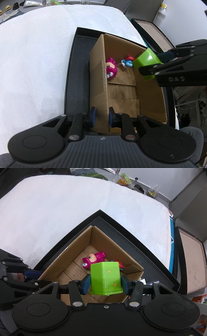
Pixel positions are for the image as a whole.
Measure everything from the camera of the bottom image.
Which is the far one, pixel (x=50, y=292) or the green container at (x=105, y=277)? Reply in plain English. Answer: The green container at (x=105, y=277) lies farther out.
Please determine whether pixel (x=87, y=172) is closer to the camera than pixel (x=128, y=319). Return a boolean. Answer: False
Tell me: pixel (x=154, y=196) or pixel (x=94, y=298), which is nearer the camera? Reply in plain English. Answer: Pixel (x=94, y=298) is closest.
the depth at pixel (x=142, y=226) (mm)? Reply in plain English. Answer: I'd estimate 361 millimetres.
